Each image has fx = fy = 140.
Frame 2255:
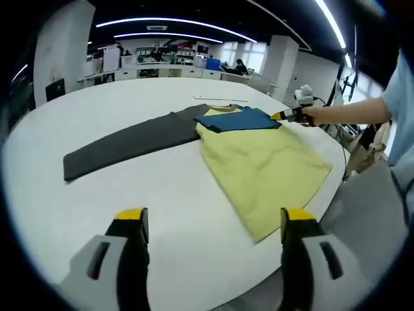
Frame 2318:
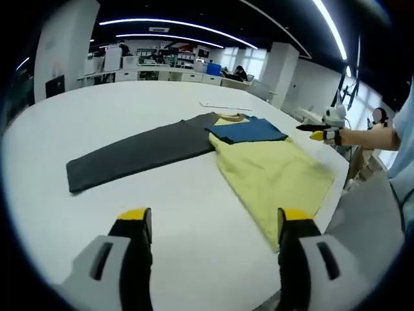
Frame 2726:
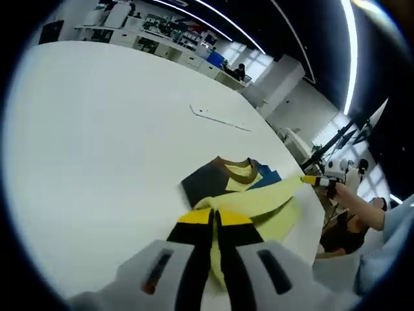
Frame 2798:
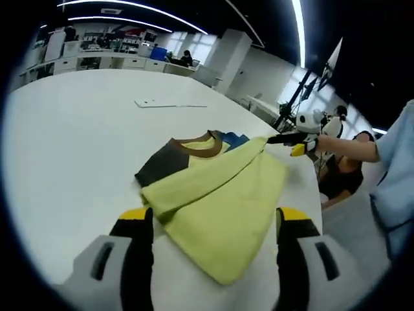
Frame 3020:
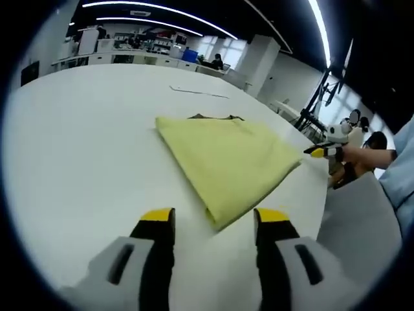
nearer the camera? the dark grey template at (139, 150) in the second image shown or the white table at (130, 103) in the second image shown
the dark grey template
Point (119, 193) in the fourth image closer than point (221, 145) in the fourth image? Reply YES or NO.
YES
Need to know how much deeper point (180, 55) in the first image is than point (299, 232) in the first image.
4.885m
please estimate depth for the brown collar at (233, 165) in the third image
0.301m
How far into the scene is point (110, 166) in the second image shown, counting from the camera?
0.191m
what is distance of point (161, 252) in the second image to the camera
0.124m
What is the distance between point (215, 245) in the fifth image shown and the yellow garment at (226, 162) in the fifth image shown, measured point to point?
0.132m
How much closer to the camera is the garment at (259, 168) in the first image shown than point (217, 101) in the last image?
0.229m
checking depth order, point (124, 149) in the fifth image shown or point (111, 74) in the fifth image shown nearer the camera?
point (124, 149) in the fifth image shown
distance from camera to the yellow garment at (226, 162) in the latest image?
0.224m
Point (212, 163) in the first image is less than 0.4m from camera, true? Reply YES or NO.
YES
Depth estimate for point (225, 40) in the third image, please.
5.431m
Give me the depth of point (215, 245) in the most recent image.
0.126m
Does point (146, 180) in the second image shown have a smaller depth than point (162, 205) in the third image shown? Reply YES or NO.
NO
